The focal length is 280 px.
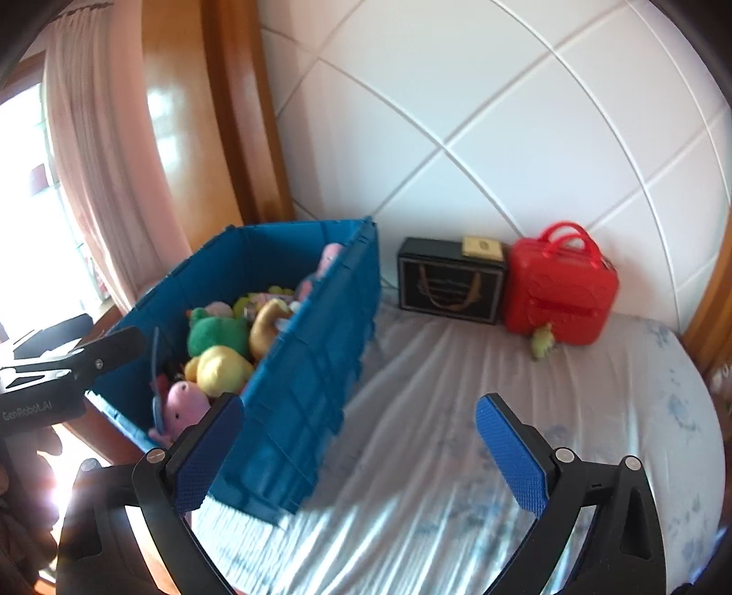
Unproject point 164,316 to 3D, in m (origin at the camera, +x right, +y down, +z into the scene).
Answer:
(-0.418, 0.011, 0.490)

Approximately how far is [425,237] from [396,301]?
20.8 cm

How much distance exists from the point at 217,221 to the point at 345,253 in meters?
0.53

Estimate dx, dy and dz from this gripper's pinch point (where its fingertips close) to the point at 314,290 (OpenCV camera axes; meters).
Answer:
(-0.065, -0.065, 0.256)

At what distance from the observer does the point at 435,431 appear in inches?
20.19

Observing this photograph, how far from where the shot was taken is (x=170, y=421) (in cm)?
31.0

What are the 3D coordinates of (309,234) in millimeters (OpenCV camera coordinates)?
(-124, -184, 646)

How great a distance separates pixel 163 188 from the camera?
922 millimetres

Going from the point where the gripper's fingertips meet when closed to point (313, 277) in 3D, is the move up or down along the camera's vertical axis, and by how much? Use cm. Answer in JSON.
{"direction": "up", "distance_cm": 11.8}

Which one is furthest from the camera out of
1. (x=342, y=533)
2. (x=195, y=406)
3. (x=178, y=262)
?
(x=178, y=262)

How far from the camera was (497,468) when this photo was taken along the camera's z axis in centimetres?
42.6

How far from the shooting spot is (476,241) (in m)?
0.68

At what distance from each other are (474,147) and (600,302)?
0.48 metres

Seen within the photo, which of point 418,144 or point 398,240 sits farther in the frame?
point 398,240

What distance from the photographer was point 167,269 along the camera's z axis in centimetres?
125.5

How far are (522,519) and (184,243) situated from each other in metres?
1.51

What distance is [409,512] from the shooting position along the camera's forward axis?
1.297 ft

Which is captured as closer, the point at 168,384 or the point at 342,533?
the point at 342,533

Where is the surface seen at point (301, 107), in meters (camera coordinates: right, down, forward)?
(-0.162, -0.552, 0.602)

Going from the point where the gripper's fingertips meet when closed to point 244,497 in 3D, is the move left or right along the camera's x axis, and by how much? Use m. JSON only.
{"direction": "left", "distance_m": 0.122}

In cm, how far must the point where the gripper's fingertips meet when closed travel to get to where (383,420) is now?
46.1

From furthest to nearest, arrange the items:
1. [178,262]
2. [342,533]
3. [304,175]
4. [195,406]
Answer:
[178,262], [304,175], [342,533], [195,406]

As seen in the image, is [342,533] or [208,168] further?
[208,168]

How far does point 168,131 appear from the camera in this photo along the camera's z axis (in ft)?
1.85

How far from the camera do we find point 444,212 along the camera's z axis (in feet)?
2.28

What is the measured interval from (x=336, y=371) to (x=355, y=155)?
22.17 inches

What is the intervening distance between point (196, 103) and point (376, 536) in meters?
1.05
